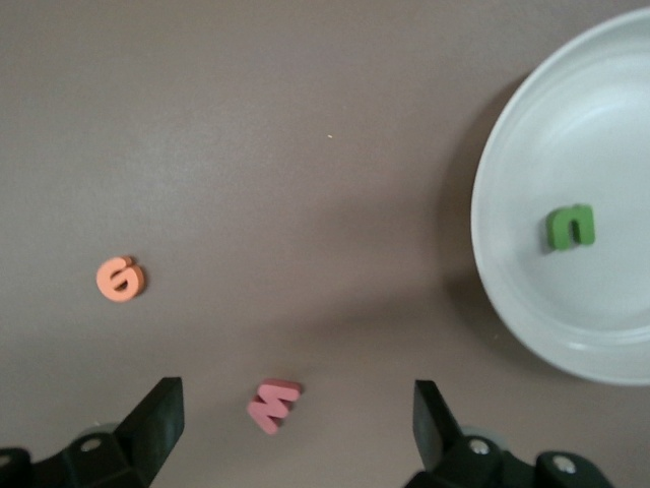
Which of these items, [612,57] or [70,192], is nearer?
[612,57]

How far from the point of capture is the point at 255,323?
24.7cm

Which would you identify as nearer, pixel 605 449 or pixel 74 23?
pixel 74 23

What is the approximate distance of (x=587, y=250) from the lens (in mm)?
230

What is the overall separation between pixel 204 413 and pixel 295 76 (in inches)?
8.60

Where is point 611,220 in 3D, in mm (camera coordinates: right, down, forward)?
(166, -15, 228)

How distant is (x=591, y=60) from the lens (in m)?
0.20

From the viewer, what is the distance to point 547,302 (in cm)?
23.4

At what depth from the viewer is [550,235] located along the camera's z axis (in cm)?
22.5

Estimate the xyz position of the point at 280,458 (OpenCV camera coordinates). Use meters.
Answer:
(-0.031, 0.142, 0.262)

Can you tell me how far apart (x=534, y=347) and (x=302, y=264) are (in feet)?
0.46

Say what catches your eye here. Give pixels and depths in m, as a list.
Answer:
- beige plate [599,316]: 0.236 m

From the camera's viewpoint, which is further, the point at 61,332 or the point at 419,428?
the point at 61,332

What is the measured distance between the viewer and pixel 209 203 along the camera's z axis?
0.772 ft

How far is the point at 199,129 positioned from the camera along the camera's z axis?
0.23m

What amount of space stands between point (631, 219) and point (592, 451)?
15.4 cm

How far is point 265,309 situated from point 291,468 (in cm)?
11.2

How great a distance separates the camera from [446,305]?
24.3 centimetres
